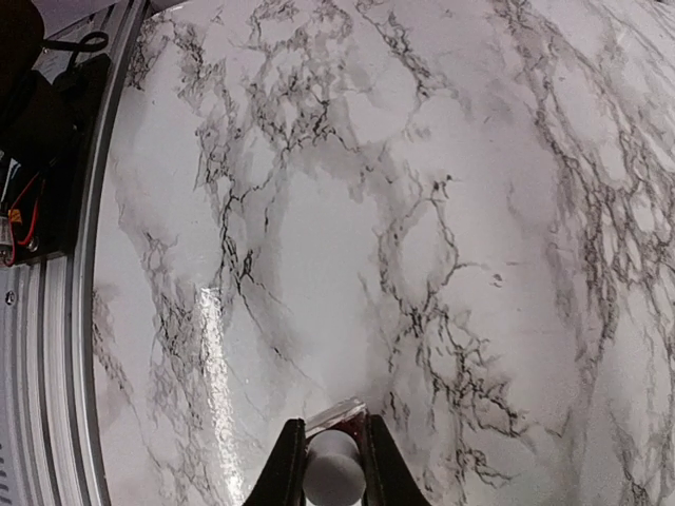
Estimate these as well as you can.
Prompt: Can you tell if pixel x=558, y=414 is more than 90 millimetres away from the camera?
Response: yes

Prompt: How distant is pixel x=282, y=273 from pixel x=558, y=414?
Response: 168 millimetres

Prompt: Is pixel x=547, y=278 less than 72 millimetres out from the lens?
Response: no

